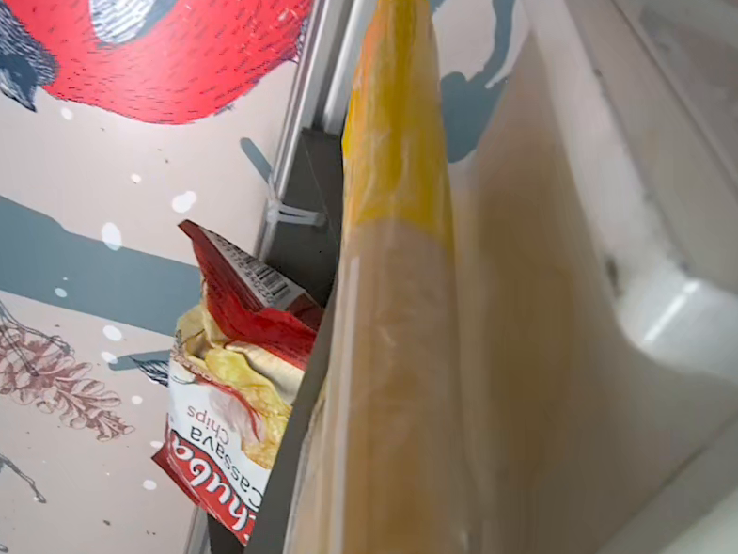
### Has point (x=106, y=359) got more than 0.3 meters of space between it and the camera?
yep

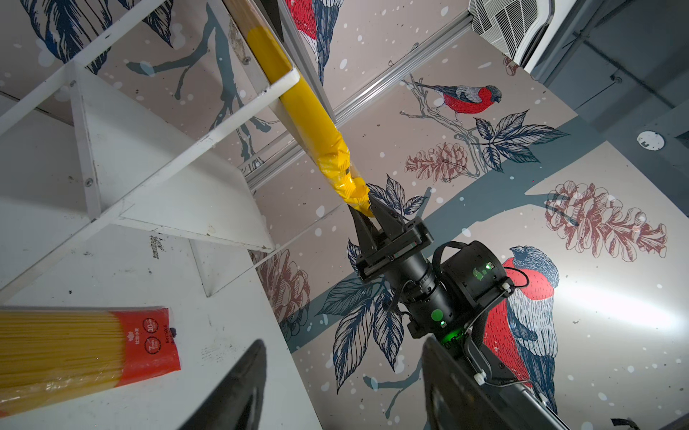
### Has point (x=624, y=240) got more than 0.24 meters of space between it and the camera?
yep

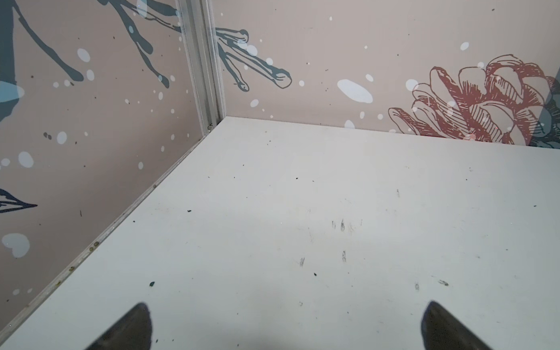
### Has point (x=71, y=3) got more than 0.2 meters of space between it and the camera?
yep

